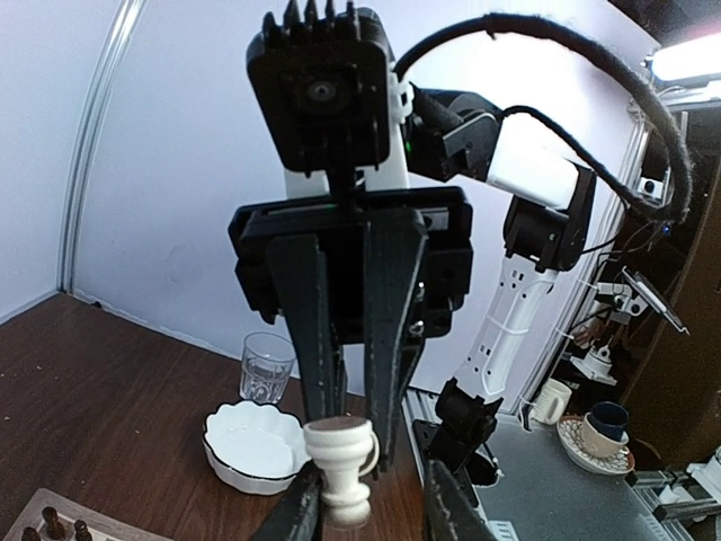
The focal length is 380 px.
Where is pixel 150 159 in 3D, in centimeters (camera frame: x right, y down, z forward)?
(-40.0, -22.1, 58.6)

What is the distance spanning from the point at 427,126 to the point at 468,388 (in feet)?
1.204

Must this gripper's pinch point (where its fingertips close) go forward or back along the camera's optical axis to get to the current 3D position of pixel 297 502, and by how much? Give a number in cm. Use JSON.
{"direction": "back", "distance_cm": 2.2}

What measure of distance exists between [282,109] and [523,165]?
0.270 m

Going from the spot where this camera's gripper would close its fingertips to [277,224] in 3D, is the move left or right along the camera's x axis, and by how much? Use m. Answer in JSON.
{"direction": "left", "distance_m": 0.036}

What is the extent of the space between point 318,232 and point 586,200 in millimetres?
368

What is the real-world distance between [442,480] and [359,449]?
0.82 inches

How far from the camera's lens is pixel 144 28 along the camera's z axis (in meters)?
0.517

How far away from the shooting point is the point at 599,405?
68.2 cm

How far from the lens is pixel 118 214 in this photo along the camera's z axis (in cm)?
60.5

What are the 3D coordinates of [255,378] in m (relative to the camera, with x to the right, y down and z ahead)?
(-0.168, 0.140, 0.520)

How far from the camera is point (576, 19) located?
0.555 metres

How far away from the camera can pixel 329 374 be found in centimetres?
11.2

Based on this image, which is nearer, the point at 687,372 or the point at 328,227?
the point at 328,227

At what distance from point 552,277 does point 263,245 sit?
1.281 ft

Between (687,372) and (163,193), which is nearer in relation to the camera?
(163,193)

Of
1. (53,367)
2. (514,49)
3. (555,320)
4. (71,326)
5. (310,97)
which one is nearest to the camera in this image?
(310,97)

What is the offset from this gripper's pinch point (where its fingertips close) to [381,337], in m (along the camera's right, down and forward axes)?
(0.002, -0.036, 0.020)

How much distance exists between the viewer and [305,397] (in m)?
0.109

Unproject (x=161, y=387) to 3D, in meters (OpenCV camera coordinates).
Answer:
(-0.303, 0.153, 0.479)

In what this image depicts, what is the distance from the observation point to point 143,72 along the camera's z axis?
0.541 metres

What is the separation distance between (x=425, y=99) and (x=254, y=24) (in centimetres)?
52.4

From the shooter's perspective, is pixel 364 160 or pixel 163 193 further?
pixel 163 193

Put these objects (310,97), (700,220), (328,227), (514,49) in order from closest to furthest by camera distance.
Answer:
(310,97) < (328,227) < (514,49) < (700,220)

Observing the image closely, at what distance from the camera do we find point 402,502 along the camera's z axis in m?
0.441

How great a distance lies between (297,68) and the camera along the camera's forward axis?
0.266 feet

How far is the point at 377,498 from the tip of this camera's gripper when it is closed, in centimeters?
40.9
